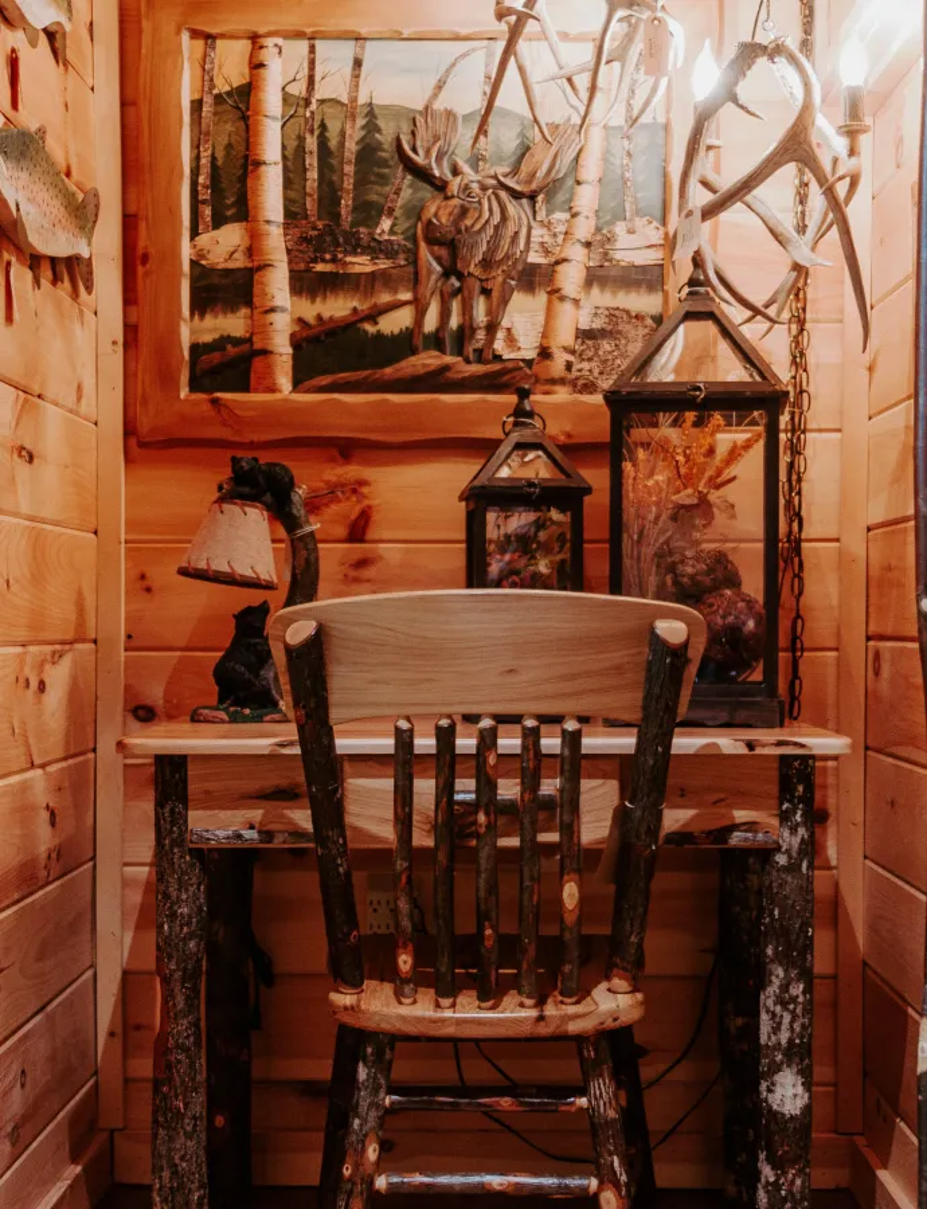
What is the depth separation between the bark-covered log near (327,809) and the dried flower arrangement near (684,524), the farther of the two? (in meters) Around 0.40 m.
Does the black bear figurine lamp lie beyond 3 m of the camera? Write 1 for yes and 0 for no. 0
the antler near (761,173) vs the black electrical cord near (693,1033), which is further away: The black electrical cord.
